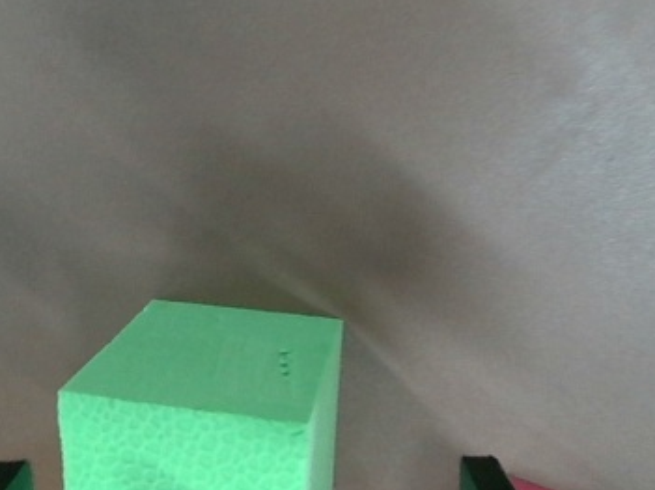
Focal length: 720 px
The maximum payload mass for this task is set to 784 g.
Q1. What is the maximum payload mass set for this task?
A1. 784 g

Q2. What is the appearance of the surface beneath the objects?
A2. The surface is plain, greyish-brown and slightly shiny, with soft shadows across it.

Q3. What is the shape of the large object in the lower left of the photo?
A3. It is shaped like a cube or a rectangular block.

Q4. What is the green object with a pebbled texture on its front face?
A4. A foam block

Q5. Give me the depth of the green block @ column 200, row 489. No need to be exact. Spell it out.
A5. Sixteen centimetres

